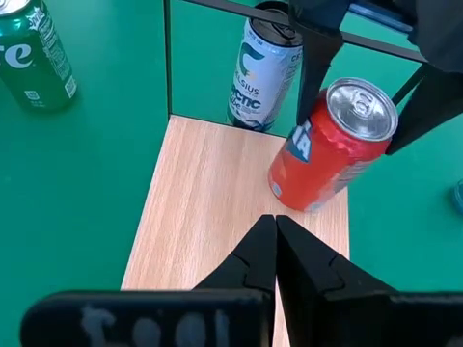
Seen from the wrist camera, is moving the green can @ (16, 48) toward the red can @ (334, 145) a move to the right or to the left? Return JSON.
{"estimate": "right"}
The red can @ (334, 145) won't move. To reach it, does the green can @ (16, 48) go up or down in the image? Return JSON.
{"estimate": "down"}
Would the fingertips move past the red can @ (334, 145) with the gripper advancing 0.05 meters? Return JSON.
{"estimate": false}
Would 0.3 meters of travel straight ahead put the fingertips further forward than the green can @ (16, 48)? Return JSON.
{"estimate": true}
